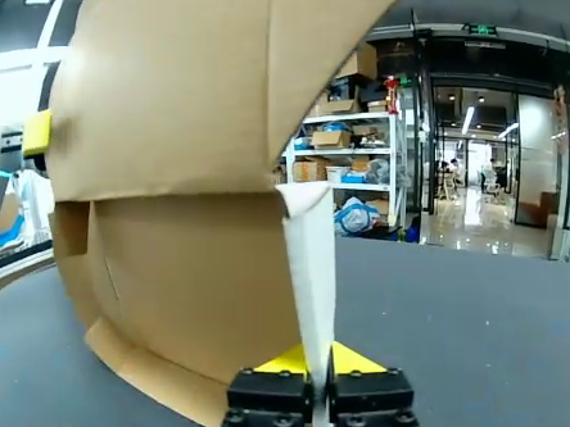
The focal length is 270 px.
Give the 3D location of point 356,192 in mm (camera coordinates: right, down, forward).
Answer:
(751, -224, 2789)

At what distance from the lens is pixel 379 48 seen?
292.5 centimetres

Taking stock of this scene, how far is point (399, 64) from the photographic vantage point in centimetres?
300.0

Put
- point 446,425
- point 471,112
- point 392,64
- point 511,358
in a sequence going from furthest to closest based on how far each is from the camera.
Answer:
point 471,112
point 392,64
point 511,358
point 446,425

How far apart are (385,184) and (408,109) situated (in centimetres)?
105.1

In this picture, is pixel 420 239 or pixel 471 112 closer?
pixel 420 239

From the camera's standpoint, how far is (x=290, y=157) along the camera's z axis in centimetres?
302.7

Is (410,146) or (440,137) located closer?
(410,146)

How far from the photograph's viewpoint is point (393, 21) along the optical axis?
227.8 centimetres

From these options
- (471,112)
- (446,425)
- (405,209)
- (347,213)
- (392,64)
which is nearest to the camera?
(446,425)

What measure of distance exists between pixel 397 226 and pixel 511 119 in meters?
3.85

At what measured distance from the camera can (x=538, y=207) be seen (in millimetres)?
3221

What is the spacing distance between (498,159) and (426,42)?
3.46 metres

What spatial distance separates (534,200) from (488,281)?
508.6 cm

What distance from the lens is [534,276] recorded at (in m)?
0.30

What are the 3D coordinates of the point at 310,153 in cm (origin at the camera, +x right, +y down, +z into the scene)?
(26.1, -65.5, 286.5)

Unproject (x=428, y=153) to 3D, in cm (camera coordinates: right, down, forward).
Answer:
(176.1, -79.5, 298.1)

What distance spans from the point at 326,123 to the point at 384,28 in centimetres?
142.9

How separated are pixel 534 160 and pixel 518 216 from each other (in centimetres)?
111.2

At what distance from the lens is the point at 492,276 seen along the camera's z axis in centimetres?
32.3

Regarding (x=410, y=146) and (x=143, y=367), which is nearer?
(x=143, y=367)

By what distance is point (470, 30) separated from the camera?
1.93 metres

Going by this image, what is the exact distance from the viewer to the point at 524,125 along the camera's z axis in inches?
128.12
